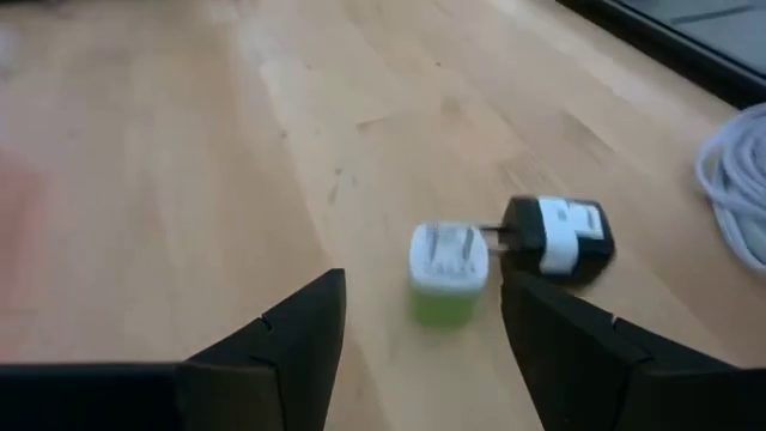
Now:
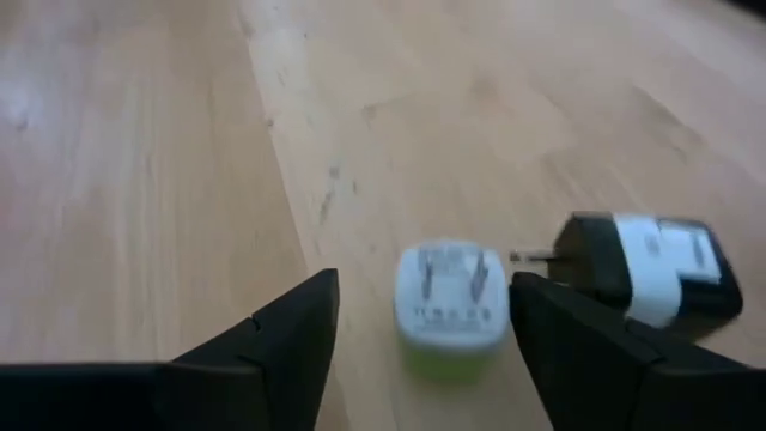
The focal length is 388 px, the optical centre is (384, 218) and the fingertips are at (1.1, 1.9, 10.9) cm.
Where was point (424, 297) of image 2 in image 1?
[430, 257]
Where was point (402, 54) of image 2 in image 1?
[387, 81]
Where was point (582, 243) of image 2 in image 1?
[516, 216]
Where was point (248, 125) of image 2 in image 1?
[265, 136]
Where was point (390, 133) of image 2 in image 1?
[381, 143]
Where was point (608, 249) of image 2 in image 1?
[533, 220]
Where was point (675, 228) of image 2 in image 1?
[578, 205]
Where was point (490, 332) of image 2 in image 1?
[476, 278]
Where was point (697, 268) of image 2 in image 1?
[588, 229]
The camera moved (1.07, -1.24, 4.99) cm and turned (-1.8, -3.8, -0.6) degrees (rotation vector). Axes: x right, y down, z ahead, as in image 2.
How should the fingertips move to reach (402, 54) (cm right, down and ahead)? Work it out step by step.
In image 1: (387, 81)
Lens distortion: small, but there's too little parallax to triangulate reliably
Depth ≈ 21.9 cm
Right of the camera = (x − centre x) × depth ÷ focal length = (402 − 384) × 21.9 ÷ 388 = 1.0 cm
Down from the camera = (y − centre y) × depth ÷ focal length = (54 − 218) × 21.9 ÷ 388 = -9.3 cm
Offset = (right, down, depth) − fingertips = (1.0, -9.3, 21.9) − (1.1, 1.9, 10.9) = (-0.1, -11.2, 11.0) cm
Is that point where the fingertips would close? no
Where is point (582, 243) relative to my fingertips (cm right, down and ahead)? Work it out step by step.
In image 1: (516, 216)
Lens distortion: small
With the camera's turn undone = (516, 216) rotated by (1.8, 3.8, 0.6) degrees = (546, 205)
Disparity in y = 205 − 243 = -38 px
Pixels from centre = 205 − 218 = -13 px
Depth = (focal length × move down − pixels from centre × move ahead) ÷ disparity = (388 × (-1.24) − (-13) × 4.99) ÷ (-38) = (-481.12 − (-64.87)) ÷ (-38) = -416.25 ÷ (-38) = 11.0 cm
Right of the camera = (x − centre x) × depth ÷ focal length = (582 − 384) × 11.0 ÷ 388 = 5.6 cm
Down from the camera = (y − centre y) × depth ÷ focal length = (243 − 218) × 11.0 ÷ 388 = 0.7 cm
Offset = (right, down, depth) − fingertips = (5.6, 0.7, 11.0) − (1.1, 1.9, 10.9) = (4.5, -1.2, 0.1) cm
Is that point where the fingertips would close? maybe
